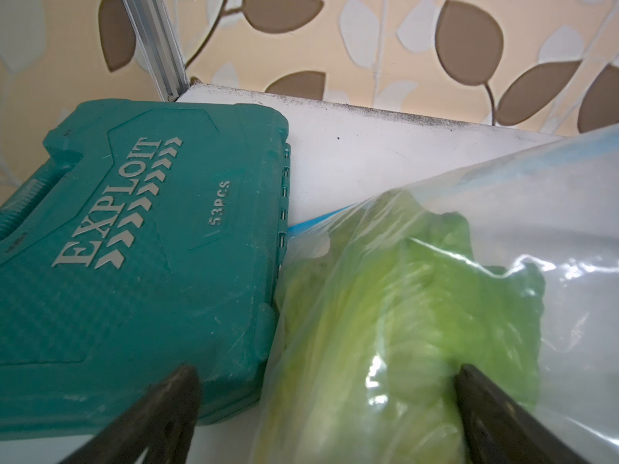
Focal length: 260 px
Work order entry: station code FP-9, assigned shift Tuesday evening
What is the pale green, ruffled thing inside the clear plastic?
a leafy vegetable, like lettuce

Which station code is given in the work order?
FP-9

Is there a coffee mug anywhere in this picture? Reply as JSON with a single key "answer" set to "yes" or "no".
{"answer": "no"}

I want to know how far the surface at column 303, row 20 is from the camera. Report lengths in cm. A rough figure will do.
Its depth is about 36 cm.

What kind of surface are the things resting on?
a flat white surface

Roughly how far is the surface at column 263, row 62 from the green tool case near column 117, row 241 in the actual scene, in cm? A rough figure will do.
Around 35 cm, point to point.

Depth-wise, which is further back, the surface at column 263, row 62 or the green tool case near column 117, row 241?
The surface at column 263, row 62 is more distant.

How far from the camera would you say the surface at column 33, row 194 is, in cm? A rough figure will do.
The surface at column 33, row 194 sits about 21 cm away.

